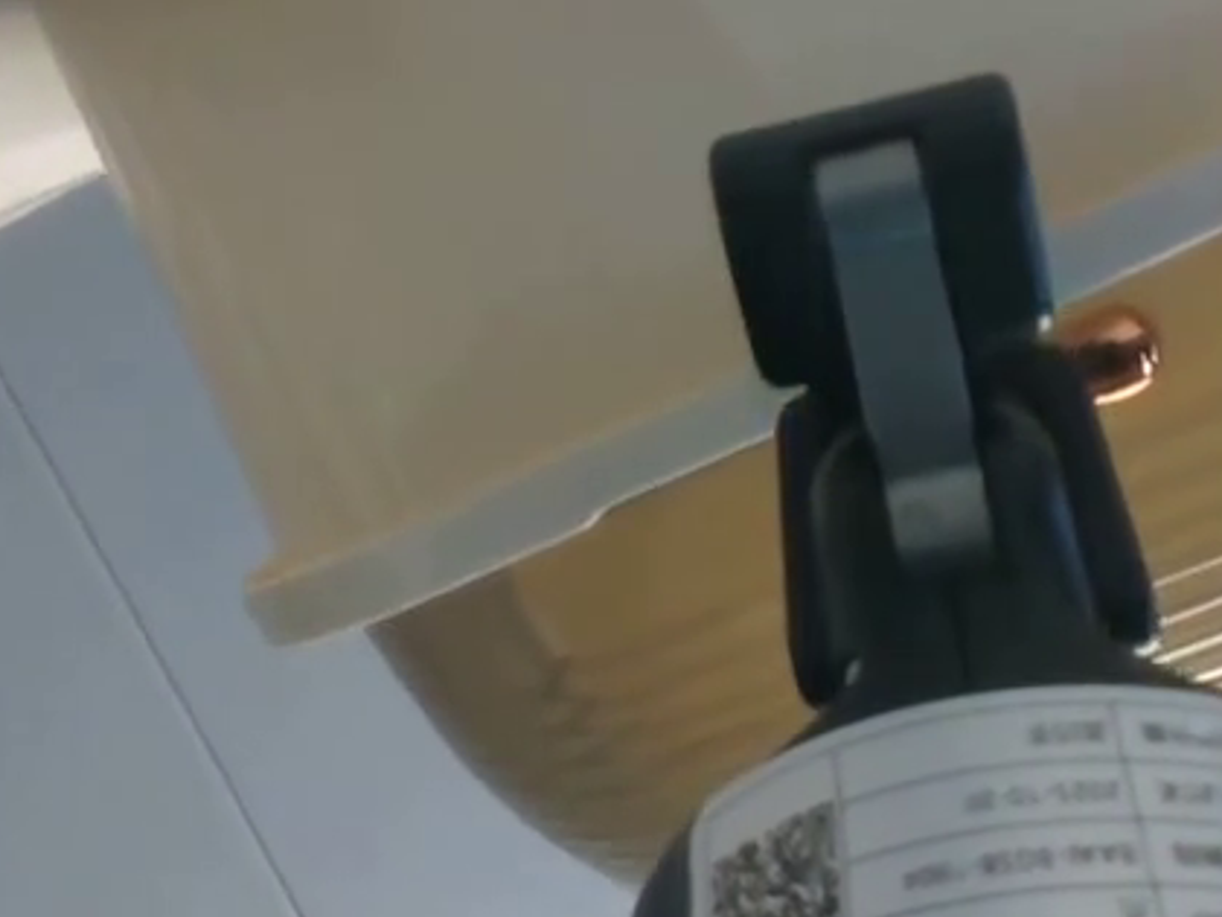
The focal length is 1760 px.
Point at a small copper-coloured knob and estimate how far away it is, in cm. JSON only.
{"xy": [1112, 342], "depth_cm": 27.7}
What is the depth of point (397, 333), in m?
0.31
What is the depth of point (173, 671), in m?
1.21
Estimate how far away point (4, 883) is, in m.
1.17
